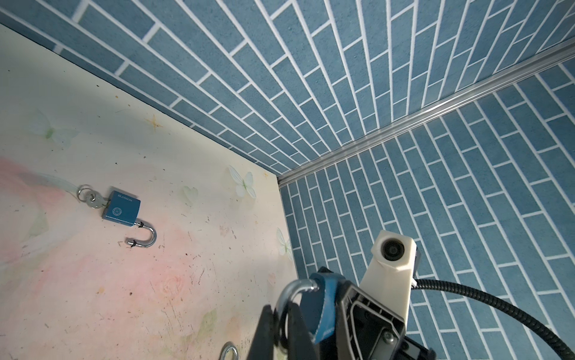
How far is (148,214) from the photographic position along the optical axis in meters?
0.315

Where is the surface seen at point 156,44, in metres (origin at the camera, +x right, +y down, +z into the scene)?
(-0.181, -0.209, 0.297)

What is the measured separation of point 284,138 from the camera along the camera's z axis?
0.574 meters

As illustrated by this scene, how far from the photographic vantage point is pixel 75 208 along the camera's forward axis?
0.796 feet

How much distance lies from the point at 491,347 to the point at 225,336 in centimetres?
61.7

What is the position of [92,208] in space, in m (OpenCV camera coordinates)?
(-0.239, 0.014, 0.257)

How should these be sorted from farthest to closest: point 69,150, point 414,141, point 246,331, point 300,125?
point 414,141 → point 300,125 → point 246,331 → point 69,150

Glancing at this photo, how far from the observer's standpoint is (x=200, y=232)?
15.35 inches

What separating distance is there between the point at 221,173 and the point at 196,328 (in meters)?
0.306

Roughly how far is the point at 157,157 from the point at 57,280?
21.0cm

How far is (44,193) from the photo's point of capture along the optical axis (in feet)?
0.737

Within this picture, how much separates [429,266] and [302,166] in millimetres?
477

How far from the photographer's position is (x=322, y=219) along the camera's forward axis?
0.740m

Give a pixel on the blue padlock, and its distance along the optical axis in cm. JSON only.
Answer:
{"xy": [325, 307], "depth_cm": 12.2}

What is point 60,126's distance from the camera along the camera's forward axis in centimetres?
25.6

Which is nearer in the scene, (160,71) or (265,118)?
(160,71)

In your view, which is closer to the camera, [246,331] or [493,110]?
[246,331]

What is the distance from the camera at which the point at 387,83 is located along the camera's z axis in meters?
0.459
